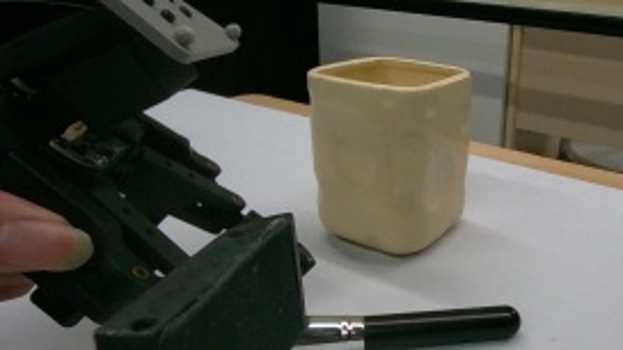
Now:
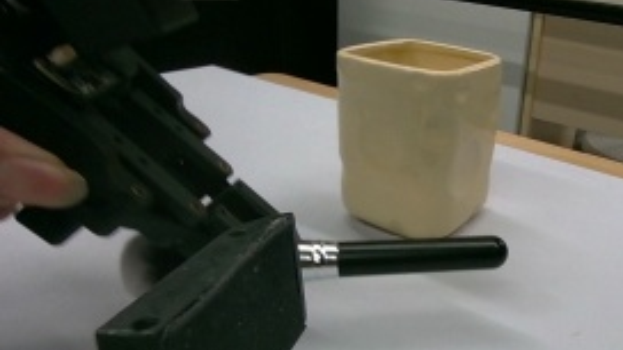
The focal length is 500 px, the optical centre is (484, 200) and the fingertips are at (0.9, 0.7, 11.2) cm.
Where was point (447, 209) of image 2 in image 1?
[423, 222]
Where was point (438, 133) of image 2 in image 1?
[410, 148]
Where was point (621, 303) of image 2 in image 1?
[603, 308]
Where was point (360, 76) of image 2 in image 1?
[330, 95]
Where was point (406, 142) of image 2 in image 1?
[378, 158]
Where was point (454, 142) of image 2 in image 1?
[426, 156]
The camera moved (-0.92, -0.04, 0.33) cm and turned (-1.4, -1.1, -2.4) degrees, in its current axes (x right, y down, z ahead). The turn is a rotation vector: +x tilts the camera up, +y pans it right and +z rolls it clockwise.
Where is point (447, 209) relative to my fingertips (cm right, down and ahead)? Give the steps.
Same point in image 1: (423, 222)
Lens distortion: small
Corrected for the turn = (423, 222) rotated by (1.4, 1.1, 2.4) degrees = (432, 207)
Parallax in x = 432 - 447 = -15 px
Pixels from centre = 432 - 484 = -52 px
Depth = (focal length * move right - pixels from centre * move ahead) / parallax = (500 * (-0.92) - (-52) * 0.33) / (-15) = (-460 - (-17.16)) / (-15) = -442.84 / (-15) = 29.5 cm
Right of the camera = (x - centre x) * depth / focal length = (447 - 484) * 29.5 / 500 = -2.2 cm
Down from the camera = (y - centre y) * depth / focal length = (209 - 200) * 29.5 / 500 = 0.5 cm
From the fingertips = (right, down, depth) - fingertips = (-2.2, 0.5, 29.5) - (0.9, 0.7, 11.2) = (-3.1, -0.2, 18.3) cm
Between the fingers? no
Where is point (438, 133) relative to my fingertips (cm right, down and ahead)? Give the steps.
Same point in image 1: (410, 148)
Lens distortion: small
Corrected for the turn = (410, 148) rotated by (1.4, 1.1, 2.4) degrees = (422, 133)
Parallax in x = 422 - 438 = -16 px
Pixels from centre = 422 - 484 = -62 px
Depth = (focal length * move right - pixels from centre * move ahead) / parallax = (500 * (-0.92) - (-62) * 0.33) / (-16) = (-460 - (-20.46)) / (-16) = -439.54 / (-16) = 27.5 cm
Right of the camera = (x - centre x) * depth / focal length = (438 - 484) * 27.5 / 500 = -2.5 cm
Down from the camera = (y - centre y) * depth / focal length = (133 - 200) * 27.5 / 500 = -3.7 cm
From the fingertips = (right, down, depth) - fingertips = (-2.5, -3.7, 27.5) - (0.9, 0.7, 11.2) = (-3.4, -4.4, 16.3) cm
Between the fingers? no
